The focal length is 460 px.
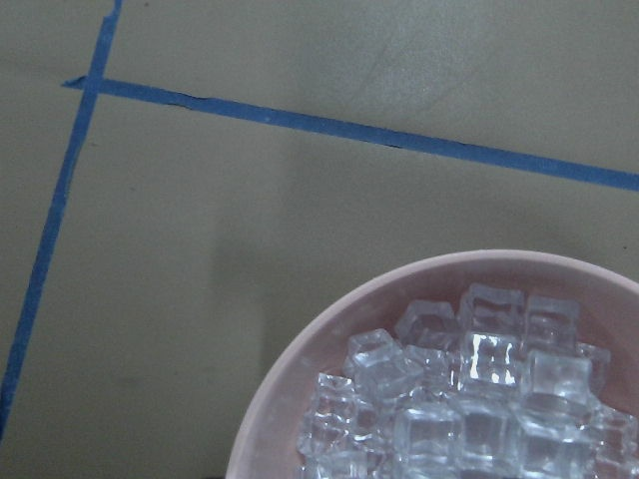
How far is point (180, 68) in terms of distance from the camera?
289 mm

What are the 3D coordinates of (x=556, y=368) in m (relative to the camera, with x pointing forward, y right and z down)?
(0.202, 0.103, 0.057)

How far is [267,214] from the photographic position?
276 millimetres

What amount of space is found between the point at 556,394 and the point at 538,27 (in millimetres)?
214

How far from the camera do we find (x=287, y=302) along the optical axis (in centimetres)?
27.1

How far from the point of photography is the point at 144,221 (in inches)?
11.01

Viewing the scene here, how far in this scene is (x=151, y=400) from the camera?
0.268m

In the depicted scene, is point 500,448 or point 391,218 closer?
point 500,448

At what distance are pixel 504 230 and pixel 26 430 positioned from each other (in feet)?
0.998

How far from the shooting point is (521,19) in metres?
0.282

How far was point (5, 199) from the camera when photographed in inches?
11.23

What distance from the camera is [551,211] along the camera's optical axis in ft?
0.883

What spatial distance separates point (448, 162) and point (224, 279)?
15.1cm

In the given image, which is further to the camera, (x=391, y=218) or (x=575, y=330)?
(x=391, y=218)

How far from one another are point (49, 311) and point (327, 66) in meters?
0.225

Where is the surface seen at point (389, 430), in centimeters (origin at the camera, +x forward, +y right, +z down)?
(20.7, 3.1, 8.7)

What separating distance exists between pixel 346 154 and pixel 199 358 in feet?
0.489

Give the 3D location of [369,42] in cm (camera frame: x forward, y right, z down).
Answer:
(28.4, 3.0, -12.1)

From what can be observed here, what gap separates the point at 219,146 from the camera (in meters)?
0.282

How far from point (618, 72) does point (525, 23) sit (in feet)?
0.204
